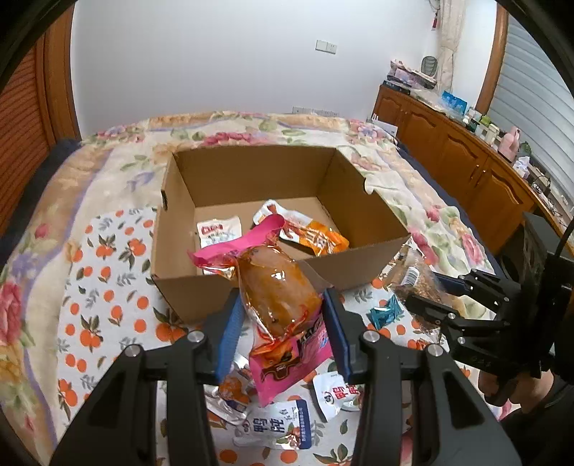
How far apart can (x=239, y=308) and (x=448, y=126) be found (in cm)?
159.3

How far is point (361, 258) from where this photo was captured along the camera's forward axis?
0.832ft

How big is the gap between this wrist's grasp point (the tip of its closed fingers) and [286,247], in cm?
24.1

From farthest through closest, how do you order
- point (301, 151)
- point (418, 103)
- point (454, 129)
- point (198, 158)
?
point (418, 103) → point (454, 129) → point (301, 151) → point (198, 158)

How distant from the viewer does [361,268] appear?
0.280m

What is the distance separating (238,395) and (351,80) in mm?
2036

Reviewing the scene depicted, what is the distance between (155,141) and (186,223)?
0.528m

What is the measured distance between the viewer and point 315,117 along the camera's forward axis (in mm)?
887

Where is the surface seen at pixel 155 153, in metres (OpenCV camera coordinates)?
(-0.412, -0.267, 0.575)

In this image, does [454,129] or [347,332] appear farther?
[454,129]

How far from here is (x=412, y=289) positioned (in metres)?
0.170

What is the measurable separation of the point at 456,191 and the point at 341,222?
1.201m

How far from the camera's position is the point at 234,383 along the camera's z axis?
208mm

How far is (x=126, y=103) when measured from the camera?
1073mm

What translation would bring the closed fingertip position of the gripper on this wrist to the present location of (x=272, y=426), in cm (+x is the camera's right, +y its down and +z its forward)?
(-1.4, 17.3, 4.6)

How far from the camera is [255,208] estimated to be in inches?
16.69

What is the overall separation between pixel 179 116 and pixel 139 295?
0.781 meters

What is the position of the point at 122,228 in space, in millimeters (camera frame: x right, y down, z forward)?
(-311, -18, 338)

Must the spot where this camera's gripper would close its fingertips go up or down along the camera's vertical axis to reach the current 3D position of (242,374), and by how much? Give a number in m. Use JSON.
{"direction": "down", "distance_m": 0.126}

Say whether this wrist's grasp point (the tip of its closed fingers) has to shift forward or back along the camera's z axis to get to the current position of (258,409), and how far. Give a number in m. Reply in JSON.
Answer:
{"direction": "forward", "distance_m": 0.066}

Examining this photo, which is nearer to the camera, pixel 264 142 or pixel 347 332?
pixel 347 332

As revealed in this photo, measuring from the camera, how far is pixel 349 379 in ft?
0.210

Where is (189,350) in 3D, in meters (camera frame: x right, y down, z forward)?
(-0.035, 0.041, 0.068)

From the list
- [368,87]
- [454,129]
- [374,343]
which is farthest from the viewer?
[368,87]

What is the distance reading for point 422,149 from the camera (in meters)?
1.271

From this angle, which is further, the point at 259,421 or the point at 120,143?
the point at 120,143

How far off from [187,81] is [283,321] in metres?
1.703
